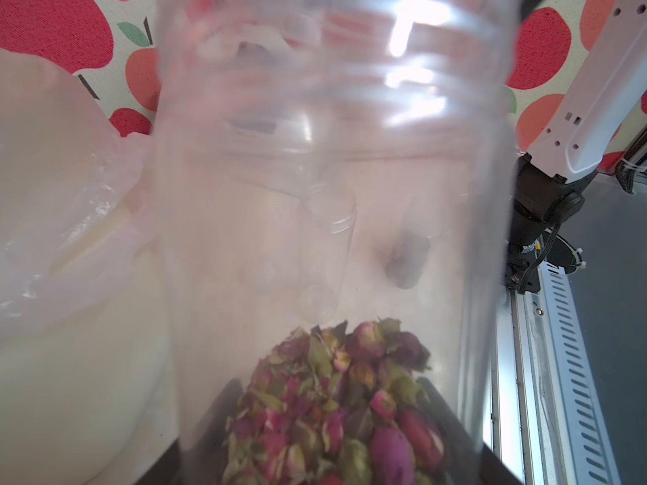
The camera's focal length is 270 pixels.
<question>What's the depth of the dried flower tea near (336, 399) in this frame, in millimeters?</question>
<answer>82mm.</answer>
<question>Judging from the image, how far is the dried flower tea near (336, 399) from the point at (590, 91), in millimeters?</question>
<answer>369mm.</answer>
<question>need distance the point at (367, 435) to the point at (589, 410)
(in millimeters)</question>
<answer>398mm.</answer>
